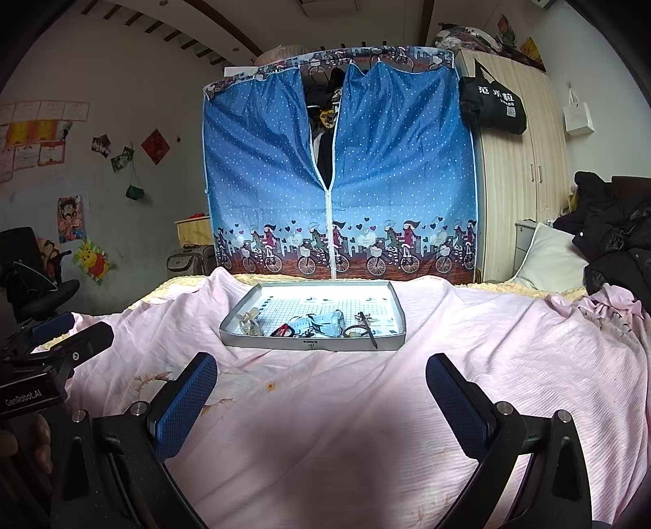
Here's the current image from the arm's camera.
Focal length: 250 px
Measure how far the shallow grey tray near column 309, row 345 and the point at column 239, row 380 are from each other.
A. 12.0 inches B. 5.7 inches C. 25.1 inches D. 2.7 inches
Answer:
B.
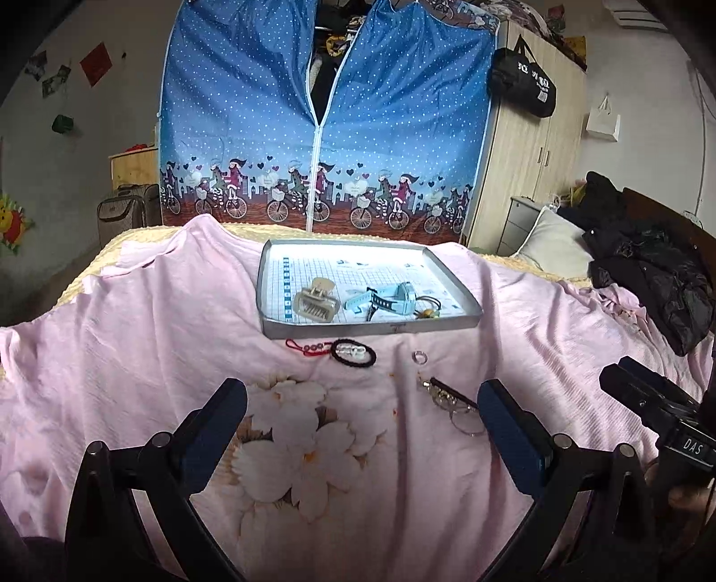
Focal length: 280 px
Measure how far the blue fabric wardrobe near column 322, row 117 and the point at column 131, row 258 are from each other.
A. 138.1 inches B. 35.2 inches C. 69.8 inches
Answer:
B.
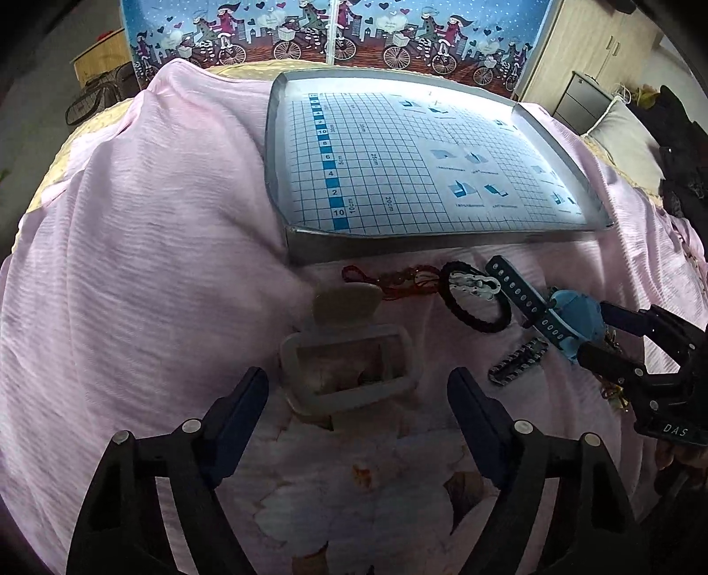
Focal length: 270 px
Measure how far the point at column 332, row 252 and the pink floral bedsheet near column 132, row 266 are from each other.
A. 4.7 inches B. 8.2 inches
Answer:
A.
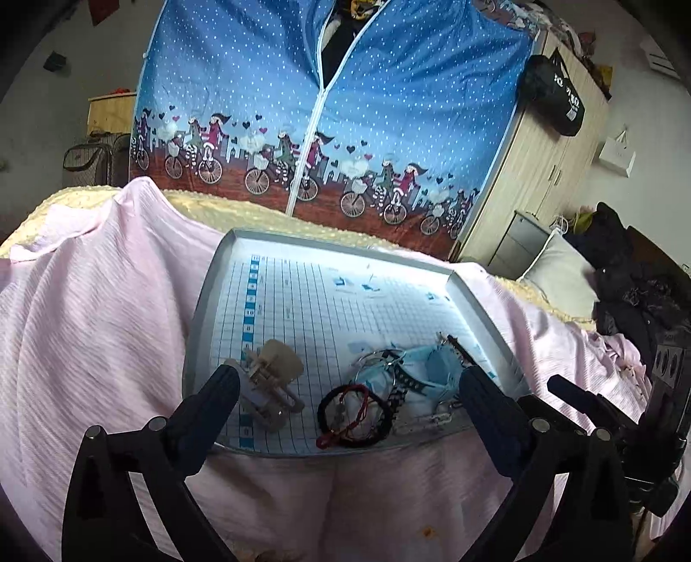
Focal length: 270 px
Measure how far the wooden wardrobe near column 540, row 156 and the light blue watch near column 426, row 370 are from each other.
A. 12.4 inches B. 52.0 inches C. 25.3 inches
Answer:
B.
